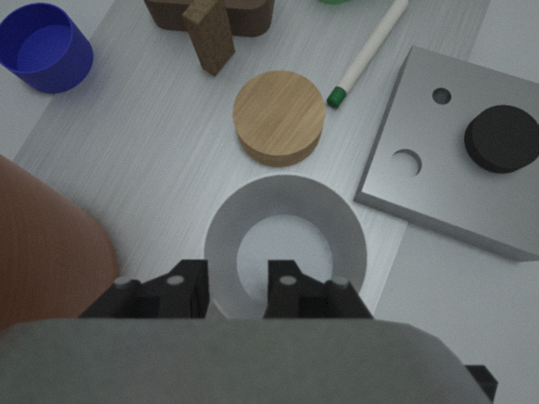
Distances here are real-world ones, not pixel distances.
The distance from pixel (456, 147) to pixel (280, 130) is 10.2 cm.
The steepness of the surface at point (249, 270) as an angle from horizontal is 0 degrees.
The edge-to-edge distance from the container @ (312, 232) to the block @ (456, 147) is 2.8 cm.
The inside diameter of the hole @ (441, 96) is 1.1 cm.
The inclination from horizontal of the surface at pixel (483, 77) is 0 degrees.
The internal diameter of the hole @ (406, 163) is 1.8 cm.
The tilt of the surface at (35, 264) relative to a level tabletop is 84 degrees.
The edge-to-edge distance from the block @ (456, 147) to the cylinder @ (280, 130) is 3.4 cm.
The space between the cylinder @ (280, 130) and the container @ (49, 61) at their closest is 11.5 cm.
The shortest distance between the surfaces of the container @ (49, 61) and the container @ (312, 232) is 16.2 cm.
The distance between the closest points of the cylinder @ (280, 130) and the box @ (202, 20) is 3.1 cm.
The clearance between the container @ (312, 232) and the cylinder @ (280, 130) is 3.1 cm.
